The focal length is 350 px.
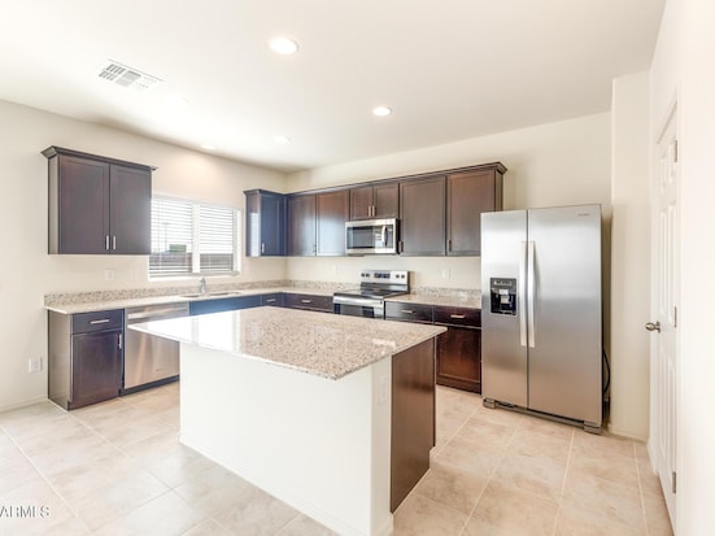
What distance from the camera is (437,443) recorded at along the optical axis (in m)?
2.64

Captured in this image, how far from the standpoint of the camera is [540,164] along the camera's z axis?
366 cm

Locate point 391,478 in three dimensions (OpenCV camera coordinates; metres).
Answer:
(0.18, 1.11, 1.85)

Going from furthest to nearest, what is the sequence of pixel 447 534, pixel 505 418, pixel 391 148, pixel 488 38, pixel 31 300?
pixel 391 148, pixel 31 300, pixel 505 418, pixel 488 38, pixel 447 534

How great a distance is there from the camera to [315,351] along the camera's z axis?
67.2 inches

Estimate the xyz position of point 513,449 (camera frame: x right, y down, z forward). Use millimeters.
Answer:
(1148, 1332, 2525)

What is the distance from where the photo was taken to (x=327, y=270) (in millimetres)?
5511

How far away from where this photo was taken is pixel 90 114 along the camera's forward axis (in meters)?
3.63

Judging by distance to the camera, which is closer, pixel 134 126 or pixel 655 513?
pixel 655 513

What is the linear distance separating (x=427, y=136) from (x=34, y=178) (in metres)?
3.99

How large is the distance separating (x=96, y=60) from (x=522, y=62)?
9.95ft

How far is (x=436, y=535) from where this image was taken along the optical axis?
5.73 ft

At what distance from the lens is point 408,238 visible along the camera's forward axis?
4.23m

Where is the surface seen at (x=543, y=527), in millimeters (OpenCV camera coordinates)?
(965, 1343, 1774)

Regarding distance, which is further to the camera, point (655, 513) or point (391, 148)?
point (391, 148)

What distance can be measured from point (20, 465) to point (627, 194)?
471 centimetres

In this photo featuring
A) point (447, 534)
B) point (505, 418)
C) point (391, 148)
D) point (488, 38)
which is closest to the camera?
point (447, 534)

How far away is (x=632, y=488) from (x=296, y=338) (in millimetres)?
2212

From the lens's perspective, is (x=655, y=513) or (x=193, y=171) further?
(x=193, y=171)

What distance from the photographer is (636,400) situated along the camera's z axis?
260 centimetres

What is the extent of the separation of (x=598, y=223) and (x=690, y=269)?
1472 mm

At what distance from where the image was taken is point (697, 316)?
1228 millimetres

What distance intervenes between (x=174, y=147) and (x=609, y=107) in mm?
4813
